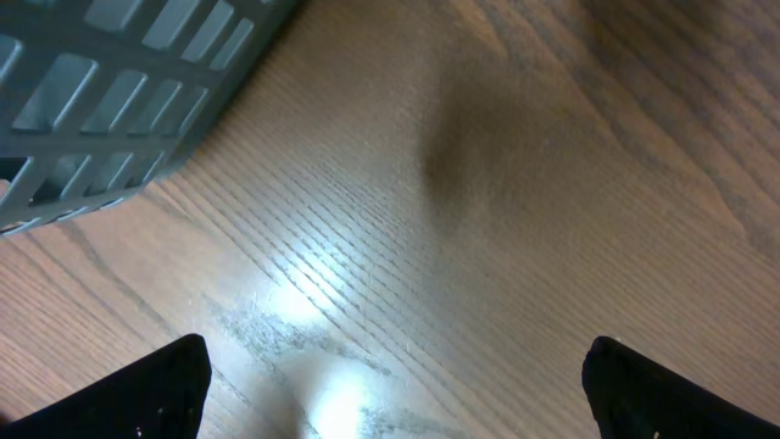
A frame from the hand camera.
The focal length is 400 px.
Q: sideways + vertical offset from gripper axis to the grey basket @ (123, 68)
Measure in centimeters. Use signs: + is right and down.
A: (-8.5, -6.1)
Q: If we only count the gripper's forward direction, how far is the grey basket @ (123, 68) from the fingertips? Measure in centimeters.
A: 6.2
